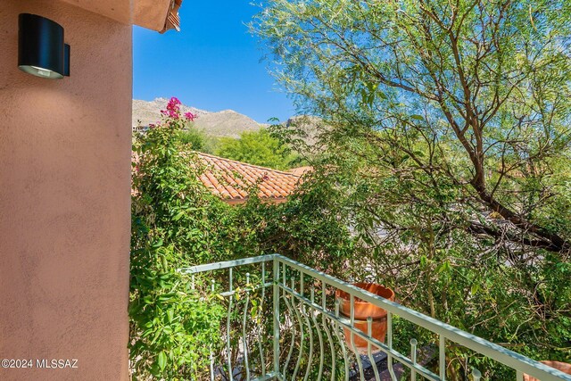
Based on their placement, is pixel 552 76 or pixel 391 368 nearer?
pixel 391 368

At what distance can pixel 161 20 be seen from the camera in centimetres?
194

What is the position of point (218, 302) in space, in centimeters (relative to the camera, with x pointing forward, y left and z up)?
(268, 59, -99)

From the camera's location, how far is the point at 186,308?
6.39 ft

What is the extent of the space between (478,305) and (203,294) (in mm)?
3084

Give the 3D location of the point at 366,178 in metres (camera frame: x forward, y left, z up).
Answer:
(3.63, -0.96, 0.15)

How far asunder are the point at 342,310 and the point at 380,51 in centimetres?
306

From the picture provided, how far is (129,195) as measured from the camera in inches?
73.4

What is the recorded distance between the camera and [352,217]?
11.3 feet

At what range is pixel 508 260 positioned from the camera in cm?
342

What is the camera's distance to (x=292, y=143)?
411cm

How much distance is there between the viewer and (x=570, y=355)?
3.12 metres

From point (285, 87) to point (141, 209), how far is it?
8.97 feet

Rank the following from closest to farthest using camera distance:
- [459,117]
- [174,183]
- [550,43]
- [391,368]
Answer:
[391,368]
[174,183]
[550,43]
[459,117]

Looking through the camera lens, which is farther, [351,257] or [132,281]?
[351,257]

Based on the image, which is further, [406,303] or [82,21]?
[406,303]

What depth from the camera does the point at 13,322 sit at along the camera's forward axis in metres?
1.48

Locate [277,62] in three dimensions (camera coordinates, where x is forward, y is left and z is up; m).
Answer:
(4.12, 0.10, 1.73)

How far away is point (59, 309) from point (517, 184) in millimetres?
4730

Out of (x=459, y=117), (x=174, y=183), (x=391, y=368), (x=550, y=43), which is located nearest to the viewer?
(x=391, y=368)

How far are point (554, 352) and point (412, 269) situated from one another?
1.63m

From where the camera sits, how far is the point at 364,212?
3430mm

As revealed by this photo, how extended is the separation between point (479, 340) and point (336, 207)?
7.11 feet
